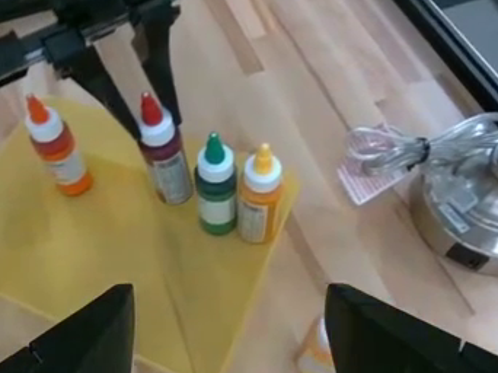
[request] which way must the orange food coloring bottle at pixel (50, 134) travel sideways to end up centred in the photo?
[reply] right
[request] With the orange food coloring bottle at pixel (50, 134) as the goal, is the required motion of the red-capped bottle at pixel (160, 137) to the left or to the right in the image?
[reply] left
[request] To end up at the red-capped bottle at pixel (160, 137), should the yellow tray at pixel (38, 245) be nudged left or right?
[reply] right
